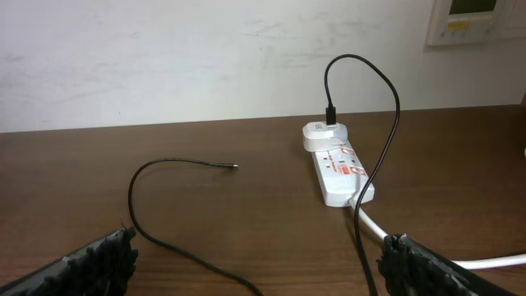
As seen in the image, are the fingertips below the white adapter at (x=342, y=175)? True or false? True.
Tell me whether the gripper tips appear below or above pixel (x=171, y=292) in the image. Above.
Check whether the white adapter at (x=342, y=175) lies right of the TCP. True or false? true
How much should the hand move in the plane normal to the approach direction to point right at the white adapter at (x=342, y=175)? 4.3 inches right, then 4.5 inches down.
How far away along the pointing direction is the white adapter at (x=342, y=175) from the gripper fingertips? Roughly 9.7 inches.
